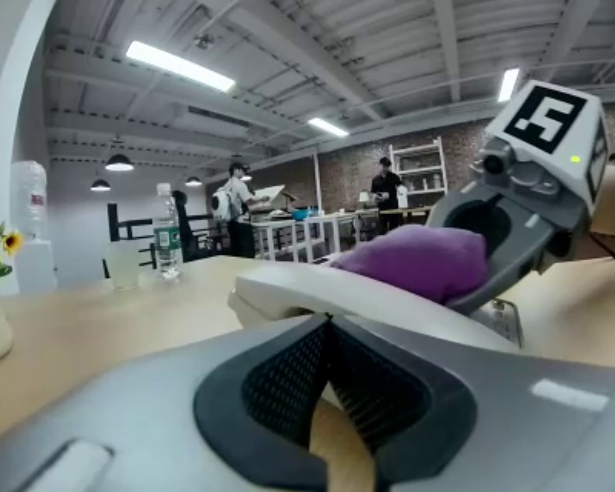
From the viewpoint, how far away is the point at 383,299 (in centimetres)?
11.4

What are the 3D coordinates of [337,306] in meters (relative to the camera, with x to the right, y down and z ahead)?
(0.015, 0.031, 0.116)

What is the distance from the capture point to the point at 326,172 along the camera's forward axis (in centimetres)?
501.8

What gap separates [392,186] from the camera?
3.198m

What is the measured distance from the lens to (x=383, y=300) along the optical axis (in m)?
0.114

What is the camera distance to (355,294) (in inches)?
4.75

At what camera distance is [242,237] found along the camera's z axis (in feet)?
8.855

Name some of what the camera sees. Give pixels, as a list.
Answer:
- tabletop [77,349]

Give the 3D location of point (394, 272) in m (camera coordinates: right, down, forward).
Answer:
(0.052, 0.017, 0.136)

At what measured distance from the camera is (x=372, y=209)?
328.2 centimetres

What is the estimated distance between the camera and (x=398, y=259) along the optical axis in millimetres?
133
